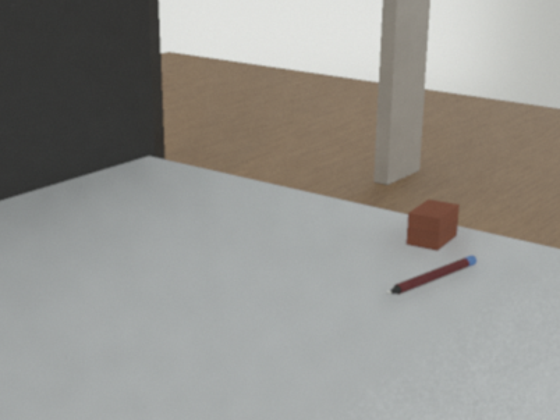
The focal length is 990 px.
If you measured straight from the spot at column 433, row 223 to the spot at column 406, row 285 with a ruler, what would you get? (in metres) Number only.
0.128
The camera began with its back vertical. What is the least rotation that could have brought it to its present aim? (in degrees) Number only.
18
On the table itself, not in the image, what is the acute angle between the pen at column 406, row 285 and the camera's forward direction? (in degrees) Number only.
47
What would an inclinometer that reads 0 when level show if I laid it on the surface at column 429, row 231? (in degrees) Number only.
90
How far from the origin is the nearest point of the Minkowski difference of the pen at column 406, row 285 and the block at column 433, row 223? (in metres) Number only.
0.044
